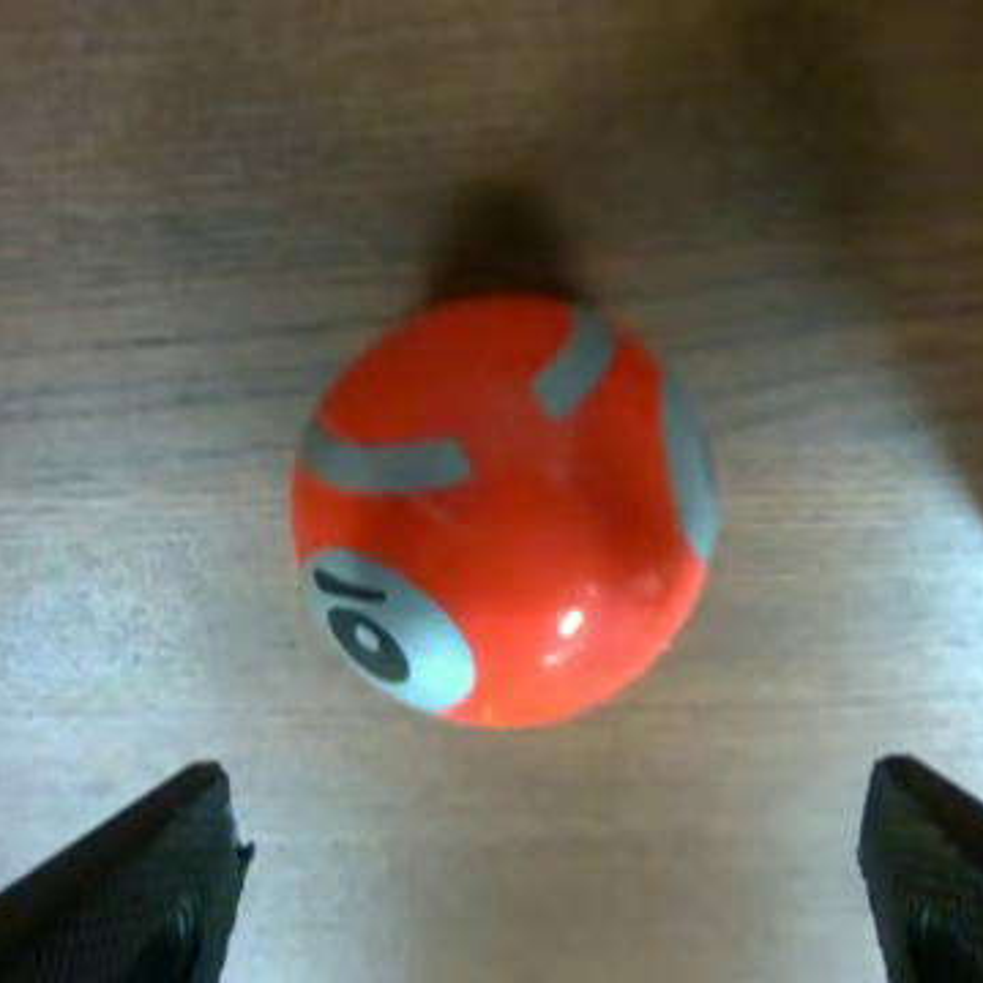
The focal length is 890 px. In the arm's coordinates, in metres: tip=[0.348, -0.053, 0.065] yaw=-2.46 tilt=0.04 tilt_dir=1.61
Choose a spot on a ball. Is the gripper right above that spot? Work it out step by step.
Ball: pixel (506, 520)
Going straight down, the gripper lands at: (557, 694)
Error right in the image ≈ -0.007 m
Error up in the image ≈ 0.023 m
Image right, in the arm's axes = (cos(yaw), sin(yaw)) = (cos(-2.46), sin(-2.46)) = (-0.777, -0.630)
Image up, in the arm's axes = (-sin(yaw), cos(yaw)) = (0.630, -0.777)
Move = error right × image right + error up × image up = -0.007 × (-0.777, -0.630) + 0.023 × (0.630, -0.777) = (0.020, -0.013) m
New position = tip + move = (0.348, -0.053) + (0.020, -0.013) = (0.368, -0.066) m
Distance to move = √(0.020² + (-0.013)²) = 0.024 m
Lined up (within 0.02 m)? 0.024 ≥ 0.02, so no
